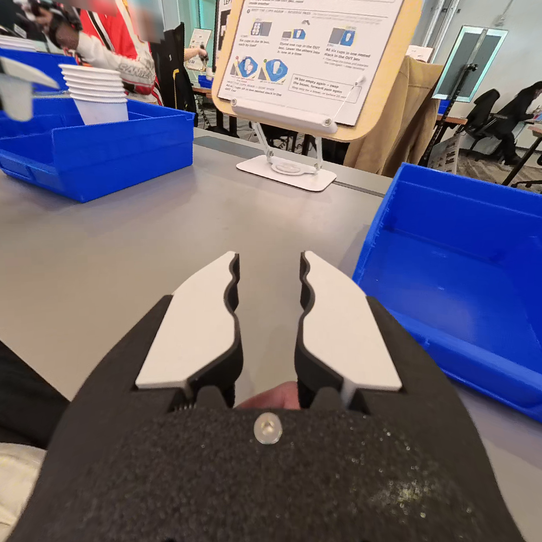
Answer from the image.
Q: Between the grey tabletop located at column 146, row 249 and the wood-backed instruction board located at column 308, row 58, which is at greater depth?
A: wood-backed instruction board
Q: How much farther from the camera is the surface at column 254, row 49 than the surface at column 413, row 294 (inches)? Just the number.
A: 6.2
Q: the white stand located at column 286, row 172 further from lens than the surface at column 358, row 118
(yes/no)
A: Yes.
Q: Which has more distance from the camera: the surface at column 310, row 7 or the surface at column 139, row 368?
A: surface at column 310, row 7
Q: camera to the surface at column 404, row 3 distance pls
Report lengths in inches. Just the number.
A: 14.0
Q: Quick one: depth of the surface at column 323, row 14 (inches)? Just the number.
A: 15.4
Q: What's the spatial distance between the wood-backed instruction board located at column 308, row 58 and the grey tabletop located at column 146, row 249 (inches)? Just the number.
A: 16.9
